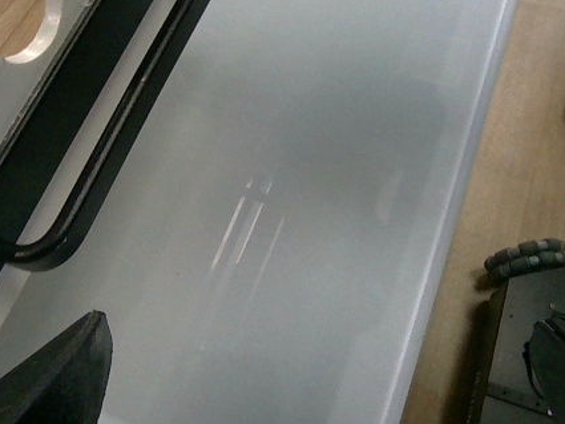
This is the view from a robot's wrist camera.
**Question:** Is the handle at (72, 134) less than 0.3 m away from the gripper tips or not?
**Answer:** Yes.

